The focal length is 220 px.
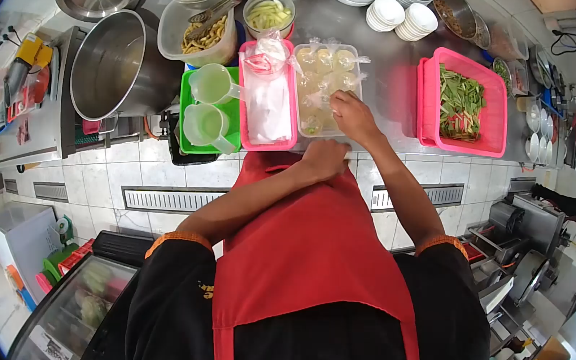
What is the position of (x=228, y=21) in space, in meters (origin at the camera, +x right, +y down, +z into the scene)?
(-0.119, -0.307, 0.340)

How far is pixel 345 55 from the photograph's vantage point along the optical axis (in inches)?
19.20

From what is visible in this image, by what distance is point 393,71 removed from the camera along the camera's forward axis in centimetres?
56.7

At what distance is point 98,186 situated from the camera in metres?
1.532

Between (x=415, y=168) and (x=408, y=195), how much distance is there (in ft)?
4.600

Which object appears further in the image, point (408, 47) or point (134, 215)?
point (134, 215)

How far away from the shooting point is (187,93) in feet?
1.744

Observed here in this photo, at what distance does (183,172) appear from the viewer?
4.909 feet

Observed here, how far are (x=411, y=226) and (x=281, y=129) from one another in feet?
1.297

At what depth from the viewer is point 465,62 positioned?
0.439 m

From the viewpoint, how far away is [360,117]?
16.82 inches

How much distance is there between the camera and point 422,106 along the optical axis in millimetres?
546

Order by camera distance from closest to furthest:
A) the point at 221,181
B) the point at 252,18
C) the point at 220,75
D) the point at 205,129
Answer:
the point at 252,18
the point at 220,75
the point at 205,129
the point at 221,181

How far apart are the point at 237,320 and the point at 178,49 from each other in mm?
573

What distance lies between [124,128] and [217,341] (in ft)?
5.114

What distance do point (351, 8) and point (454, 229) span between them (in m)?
2.186

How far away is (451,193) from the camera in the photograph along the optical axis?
166.1cm

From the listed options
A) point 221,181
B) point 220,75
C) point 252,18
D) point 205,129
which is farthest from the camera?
point 221,181

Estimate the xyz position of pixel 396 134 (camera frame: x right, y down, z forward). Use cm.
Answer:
(33.2, -13.7, 61.2)

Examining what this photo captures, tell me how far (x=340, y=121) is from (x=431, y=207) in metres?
0.264

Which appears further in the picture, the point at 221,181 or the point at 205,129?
the point at 221,181

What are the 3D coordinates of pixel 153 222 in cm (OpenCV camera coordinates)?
(-113.3, 35.9, 159.5)

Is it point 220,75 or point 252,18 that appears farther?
point 220,75
